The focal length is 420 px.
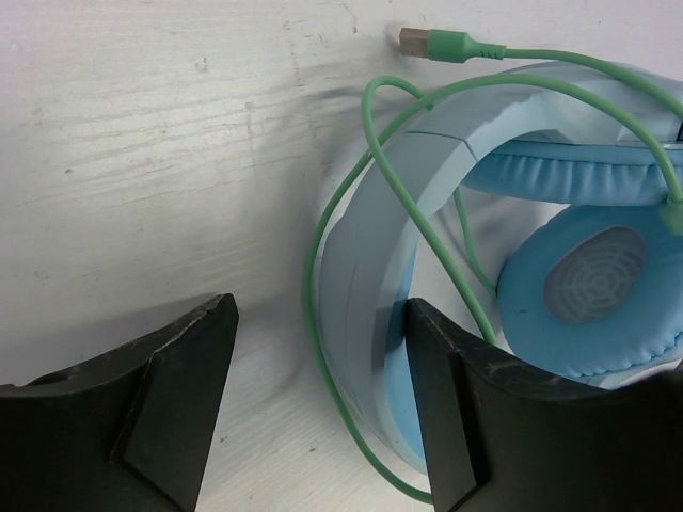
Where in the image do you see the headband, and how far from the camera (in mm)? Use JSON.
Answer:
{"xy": [363, 267], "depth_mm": 135}

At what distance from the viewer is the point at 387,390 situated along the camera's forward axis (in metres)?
0.14

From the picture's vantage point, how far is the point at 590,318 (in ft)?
0.66

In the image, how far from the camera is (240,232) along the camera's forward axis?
0.502 feet

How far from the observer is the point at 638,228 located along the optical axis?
0.19m

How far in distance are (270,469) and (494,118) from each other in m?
0.16

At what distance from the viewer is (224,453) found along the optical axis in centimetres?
16.3

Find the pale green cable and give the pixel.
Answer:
(320, 229)

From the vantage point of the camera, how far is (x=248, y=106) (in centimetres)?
14.7

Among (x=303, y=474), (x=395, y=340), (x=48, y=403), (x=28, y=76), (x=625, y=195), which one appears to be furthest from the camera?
(x=303, y=474)

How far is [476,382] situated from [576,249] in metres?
0.17

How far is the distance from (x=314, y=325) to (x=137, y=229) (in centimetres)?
7.9

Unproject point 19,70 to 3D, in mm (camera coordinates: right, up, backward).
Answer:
(-82, 49, -108)

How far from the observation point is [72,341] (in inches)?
4.92

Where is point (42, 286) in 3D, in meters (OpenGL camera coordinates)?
(-0.083, -0.008, -0.118)

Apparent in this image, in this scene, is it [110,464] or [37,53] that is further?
[37,53]

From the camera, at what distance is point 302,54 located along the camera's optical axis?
15.7 cm

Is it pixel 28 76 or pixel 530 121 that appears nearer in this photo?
pixel 28 76

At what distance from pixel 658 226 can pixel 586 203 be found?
0.130 ft
